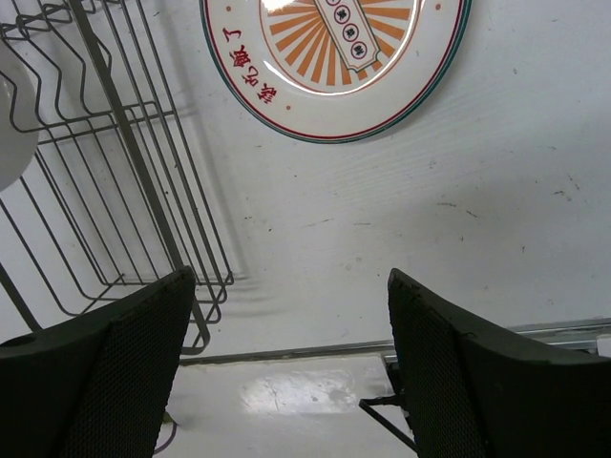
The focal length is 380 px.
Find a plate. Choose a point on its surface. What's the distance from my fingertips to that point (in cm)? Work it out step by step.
Where the fingertips would meet: pixel (289, 276), depth ~ 14.9 cm
Plate: pixel (326, 71), depth ~ 30.1 cm
Ahead = object depth - fingertip depth = 30.1 - 14.9 = 15.2 cm
Right of the fingertips ~ 2.3 cm
Down from the fingertips ~ -14.9 cm
Straight-line distance = sqrt(ahead**2 + right**2 + down**2) = sqrt(15.2**2 + 2.3**2 + (-14.9)**2) = 21.4 cm
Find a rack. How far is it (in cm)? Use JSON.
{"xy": [107, 212], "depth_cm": 47.0}
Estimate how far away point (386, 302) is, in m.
0.40
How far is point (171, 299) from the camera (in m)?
0.12
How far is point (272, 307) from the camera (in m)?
0.45
